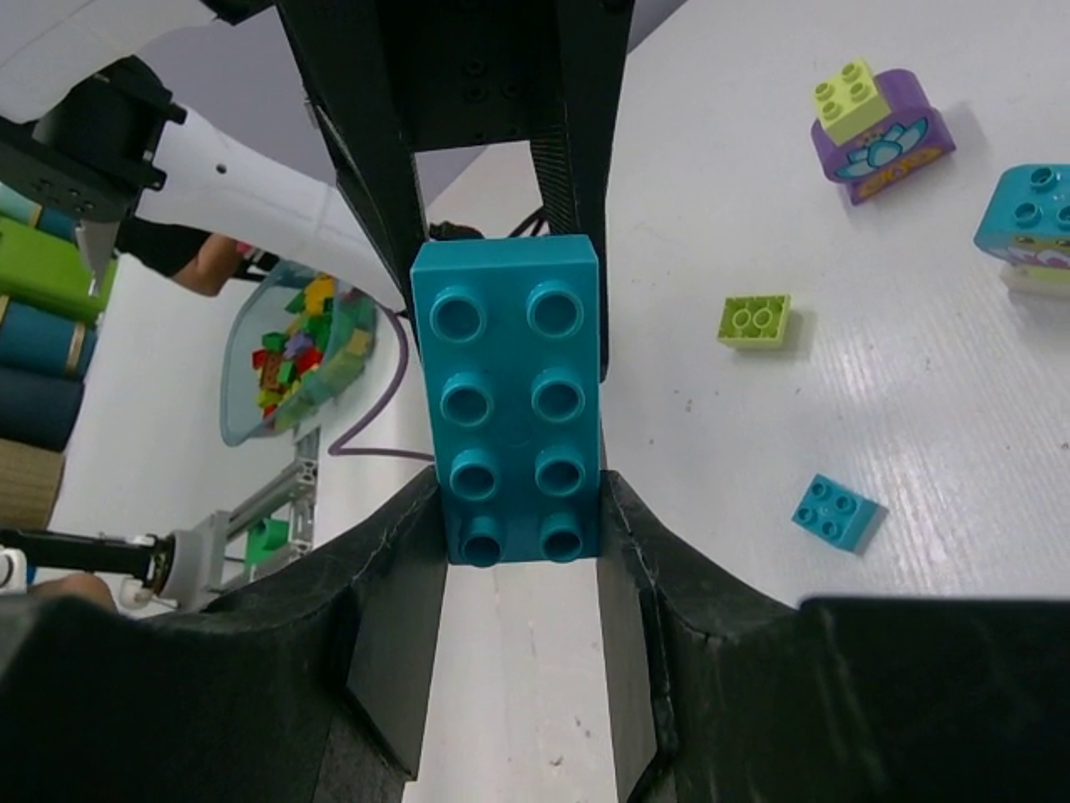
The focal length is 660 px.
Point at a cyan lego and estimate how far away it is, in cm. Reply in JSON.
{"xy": [507, 308], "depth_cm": 11.2}
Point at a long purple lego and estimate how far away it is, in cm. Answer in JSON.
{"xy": [908, 141], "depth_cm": 37.3}
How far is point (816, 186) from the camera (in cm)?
44.7
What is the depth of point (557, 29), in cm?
13.3
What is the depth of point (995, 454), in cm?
32.6
